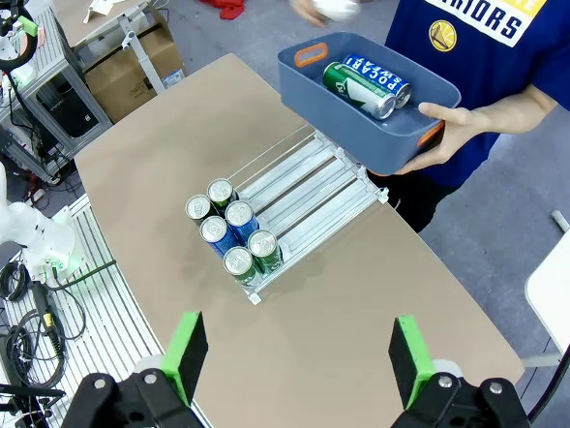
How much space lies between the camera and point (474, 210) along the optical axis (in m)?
1.692

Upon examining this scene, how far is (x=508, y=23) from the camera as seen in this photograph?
0.430 m

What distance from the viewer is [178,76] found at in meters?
2.045

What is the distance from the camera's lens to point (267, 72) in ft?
6.990

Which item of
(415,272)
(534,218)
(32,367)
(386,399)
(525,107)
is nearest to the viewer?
(525,107)

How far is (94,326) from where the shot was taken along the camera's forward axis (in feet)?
2.779

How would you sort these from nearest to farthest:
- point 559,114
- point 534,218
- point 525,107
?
point 525,107
point 534,218
point 559,114

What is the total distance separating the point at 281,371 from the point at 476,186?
1610 millimetres

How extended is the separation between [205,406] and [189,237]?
1.238 feet

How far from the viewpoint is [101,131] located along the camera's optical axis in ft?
6.225

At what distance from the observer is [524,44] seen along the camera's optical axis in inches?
17.16

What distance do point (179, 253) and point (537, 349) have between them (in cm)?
177.4

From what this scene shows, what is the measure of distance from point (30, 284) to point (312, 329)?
89.4 cm

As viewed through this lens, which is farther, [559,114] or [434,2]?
[559,114]

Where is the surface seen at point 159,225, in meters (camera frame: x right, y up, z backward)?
(-0.304, -0.026, -0.804)

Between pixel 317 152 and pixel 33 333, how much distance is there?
1.016 m

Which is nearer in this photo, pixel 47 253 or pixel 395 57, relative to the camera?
pixel 395 57

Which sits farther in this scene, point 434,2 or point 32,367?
point 32,367

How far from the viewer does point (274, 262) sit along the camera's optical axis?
26.02 inches

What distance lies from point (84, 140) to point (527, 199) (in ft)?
8.787

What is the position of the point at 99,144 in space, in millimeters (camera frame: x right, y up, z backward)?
(-556, 210, -929)

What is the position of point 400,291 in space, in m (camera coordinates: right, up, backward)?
(0.240, -0.162, -0.688)

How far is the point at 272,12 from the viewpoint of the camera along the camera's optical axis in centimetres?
240.7
